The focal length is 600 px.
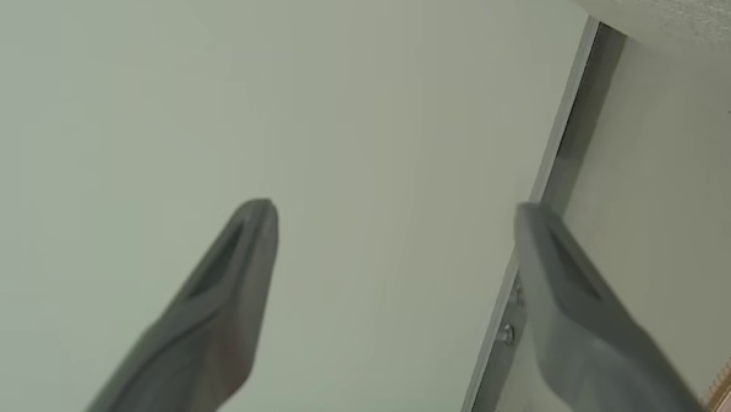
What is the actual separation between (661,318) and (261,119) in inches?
23.13

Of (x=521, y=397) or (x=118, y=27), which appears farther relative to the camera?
(x=521, y=397)

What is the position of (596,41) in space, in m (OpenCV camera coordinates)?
(0.367, -0.261, 0.933)

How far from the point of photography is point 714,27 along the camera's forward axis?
0.854 ft

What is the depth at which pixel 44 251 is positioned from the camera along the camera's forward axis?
0.899 metres

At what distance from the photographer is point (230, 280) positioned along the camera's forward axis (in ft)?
0.300

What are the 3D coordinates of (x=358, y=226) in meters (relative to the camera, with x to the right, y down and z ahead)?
(-0.012, 0.032, 0.945)

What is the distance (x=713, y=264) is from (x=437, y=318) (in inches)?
18.75

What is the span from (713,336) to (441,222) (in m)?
0.414

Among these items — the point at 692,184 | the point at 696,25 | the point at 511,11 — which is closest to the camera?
the point at 696,25

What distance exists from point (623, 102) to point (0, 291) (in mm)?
972

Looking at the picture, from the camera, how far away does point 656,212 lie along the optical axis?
76.9cm

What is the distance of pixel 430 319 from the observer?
104.3cm

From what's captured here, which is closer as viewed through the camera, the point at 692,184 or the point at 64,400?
the point at 692,184

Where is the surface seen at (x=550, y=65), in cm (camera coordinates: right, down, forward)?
(26.8, -20.4, 85.9)

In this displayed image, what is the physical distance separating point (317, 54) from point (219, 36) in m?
0.133

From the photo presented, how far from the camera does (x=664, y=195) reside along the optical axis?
75.7 centimetres

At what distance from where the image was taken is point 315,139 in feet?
2.862

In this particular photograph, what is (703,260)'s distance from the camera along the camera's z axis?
0.683m

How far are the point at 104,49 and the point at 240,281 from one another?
0.795 metres

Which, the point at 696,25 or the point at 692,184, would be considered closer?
the point at 696,25

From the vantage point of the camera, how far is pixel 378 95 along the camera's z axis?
2.799ft

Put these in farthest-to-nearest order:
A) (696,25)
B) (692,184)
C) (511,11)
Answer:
(511,11), (692,184), (696,25)
